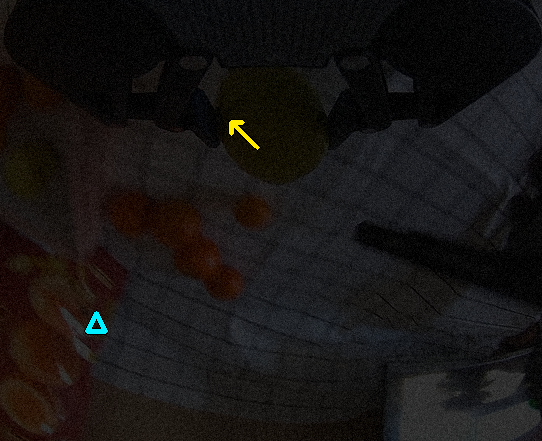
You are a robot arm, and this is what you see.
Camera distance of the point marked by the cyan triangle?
277 mm, roughly.
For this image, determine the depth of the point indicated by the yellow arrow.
Its depth is about 106 mm.
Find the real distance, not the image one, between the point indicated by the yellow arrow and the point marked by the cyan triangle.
About 314 mm, straight-line.
